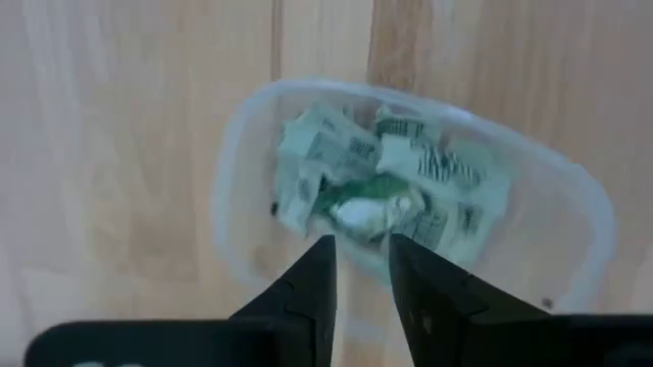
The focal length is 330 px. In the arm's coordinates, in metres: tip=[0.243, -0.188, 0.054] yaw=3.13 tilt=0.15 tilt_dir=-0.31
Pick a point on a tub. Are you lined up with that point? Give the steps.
Tub: at (237, 153)
Where the gripper would land: (365, 205)
Gap right in the image ≈ -0.069 m
Gap up in the image ≈ 0.015 m
Image right, in the arm's axes = (cos(yaw), sin(yaw)) = (cos(3.13), sin(3.13)) = (-1.000, 0.012)
Image up, in the arm's axes = (-sin(yaw), cos(yaw)) = (-0.012, -1.000)
Move = gap right × image right + gap up × image up = -0.069 × (-1.000, 0.012) + 0.015 × (-0.012, -1.000) = (0.069, -0.016) m
New position = tip + move = (0.243, -0.188) + (0.069, -0.016) = (0.312, -0.204) m
Distance to move = √(0.069² + (-0.016)²) = 0.071 m
Lined up (within 0.02 m)? 0.071 ≥ 0.02, so no
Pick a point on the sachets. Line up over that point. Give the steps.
Sachets: at (409, 162)
Where the gripper would land: (365, 205)
Gap right in the image ≈ 0.019 m
Gap up in the image ≈ 0.017 m
Image right, in the arm's axes = (cos(yaw), sin(yaw)) = (cos(3.13), sin(3.13)) = (-1.000, 0.012)
Image up, in the arm's axes = (-sin(yaw), cos(yaw)) = (-0.012, -1.000)
Move = gap right × image right + gap up × image up = 0.019 × (-1.000, 0.012) + 0.017 × (-0.012, -1.000) = (-0.019, -0.017) m
New position = tip + move = (0.243, -0.188) + (-0.019, -0.017) = (0.224, -0.205) m
Distance to move = √((-0.019)² + (-0.017)²) = 0.025 m
Lined up to begin with (within 0.02 m)? 0.025 ≥ 0.02, so no
